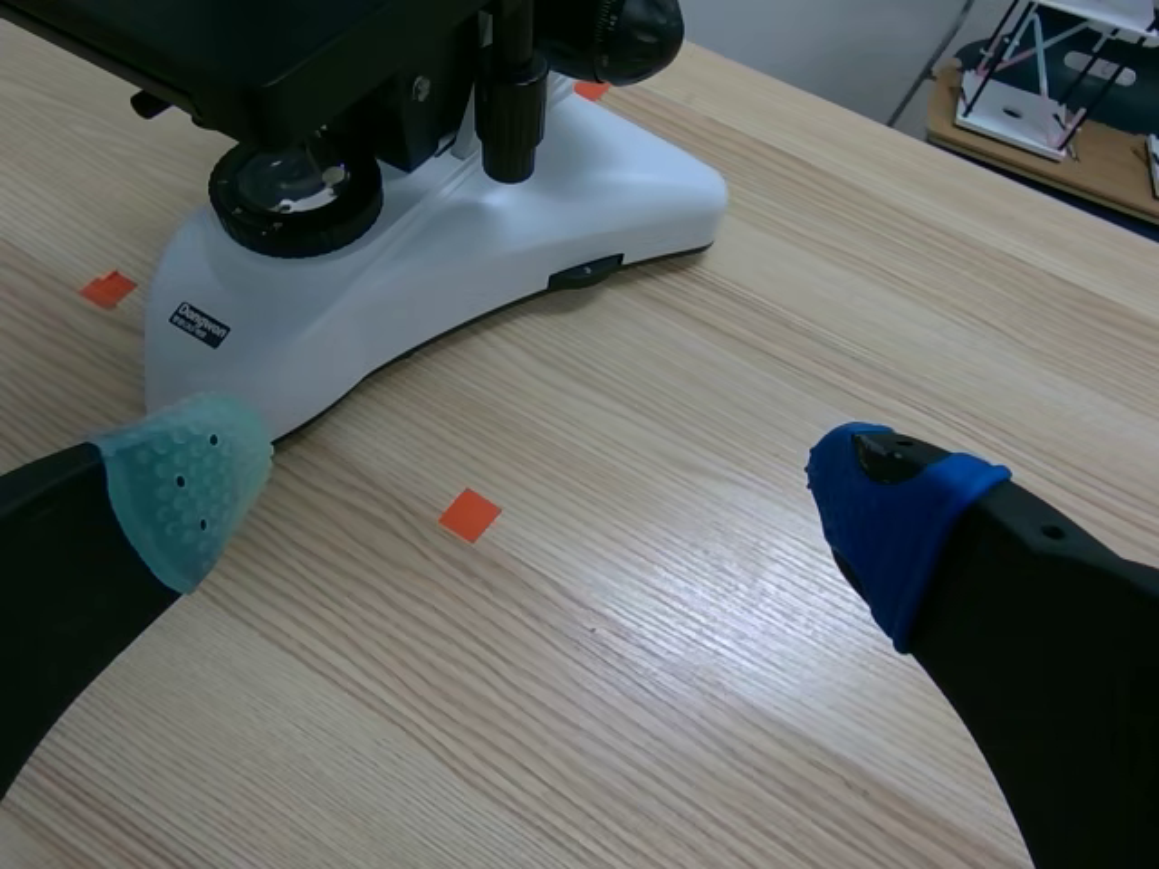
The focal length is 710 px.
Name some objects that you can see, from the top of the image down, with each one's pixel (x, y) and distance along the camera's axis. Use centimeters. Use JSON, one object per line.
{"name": "orange tape square", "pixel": [591, 91], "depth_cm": 47.4}
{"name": "white metal stand", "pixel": [1040, 125], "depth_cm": 100.2}
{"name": "white and black microscope", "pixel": [399, 176], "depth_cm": 29.8}
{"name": "white metal stand", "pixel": [450, 245], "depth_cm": 30.3}
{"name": "orange tape square", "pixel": [107, 292], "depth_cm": 34.0}
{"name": "orange tape square", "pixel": [469, 515], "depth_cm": 30.5}

